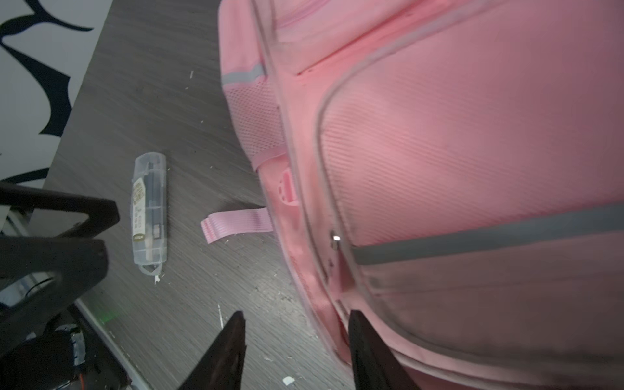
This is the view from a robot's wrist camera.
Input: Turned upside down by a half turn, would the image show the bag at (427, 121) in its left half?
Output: yes
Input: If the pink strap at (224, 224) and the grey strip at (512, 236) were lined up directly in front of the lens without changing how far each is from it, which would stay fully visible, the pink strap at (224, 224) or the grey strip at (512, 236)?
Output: the grey strip
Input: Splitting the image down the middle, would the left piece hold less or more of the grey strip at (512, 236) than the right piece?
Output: less
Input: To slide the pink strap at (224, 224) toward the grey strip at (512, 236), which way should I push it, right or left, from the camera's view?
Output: right
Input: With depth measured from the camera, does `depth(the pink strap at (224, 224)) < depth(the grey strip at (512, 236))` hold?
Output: no
